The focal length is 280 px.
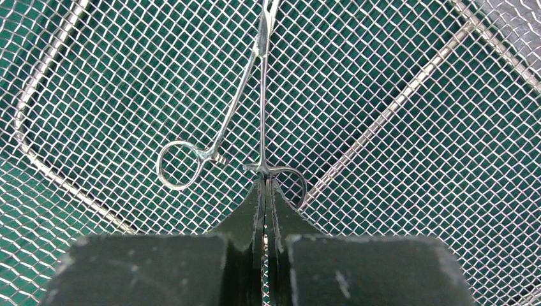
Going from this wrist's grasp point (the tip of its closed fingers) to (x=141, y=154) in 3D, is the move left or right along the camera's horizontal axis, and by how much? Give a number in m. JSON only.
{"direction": "left", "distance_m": 0.071}

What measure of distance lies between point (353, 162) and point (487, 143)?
0.074 meters

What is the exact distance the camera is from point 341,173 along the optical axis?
157 millimetres

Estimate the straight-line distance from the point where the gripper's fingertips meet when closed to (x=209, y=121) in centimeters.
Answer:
4.7

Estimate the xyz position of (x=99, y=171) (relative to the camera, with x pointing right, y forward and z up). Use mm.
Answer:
(-97, 157, -10)

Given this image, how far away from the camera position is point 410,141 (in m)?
0.151

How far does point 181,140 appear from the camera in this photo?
15.1 cm

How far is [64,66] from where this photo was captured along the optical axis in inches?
5.74

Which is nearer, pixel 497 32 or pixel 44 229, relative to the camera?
pixel 497 32

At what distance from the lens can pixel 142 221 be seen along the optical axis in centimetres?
16.4

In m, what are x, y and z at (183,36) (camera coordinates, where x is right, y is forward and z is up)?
(-0.044, 0.142, 0.061)

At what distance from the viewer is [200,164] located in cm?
15.4

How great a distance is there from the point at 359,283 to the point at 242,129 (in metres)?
0.125

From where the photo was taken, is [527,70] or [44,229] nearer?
[527,70]

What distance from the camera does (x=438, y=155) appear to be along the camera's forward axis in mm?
154

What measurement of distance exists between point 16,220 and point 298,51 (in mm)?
194

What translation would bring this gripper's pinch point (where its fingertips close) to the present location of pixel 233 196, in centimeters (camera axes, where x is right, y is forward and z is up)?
(-1.9, 1.2, -0.8)

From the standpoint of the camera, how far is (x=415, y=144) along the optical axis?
0.497ft

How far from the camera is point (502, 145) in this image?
0.151 meters

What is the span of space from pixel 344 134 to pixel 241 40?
74 mm

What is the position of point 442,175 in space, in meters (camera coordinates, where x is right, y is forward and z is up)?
(0.099, 0.157, -0.012)

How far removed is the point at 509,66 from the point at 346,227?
0.399 ft

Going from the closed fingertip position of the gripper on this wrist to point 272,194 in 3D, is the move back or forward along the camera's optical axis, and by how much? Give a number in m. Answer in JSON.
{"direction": "back", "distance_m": 0.033}

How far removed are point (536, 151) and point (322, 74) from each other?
5.01 inches
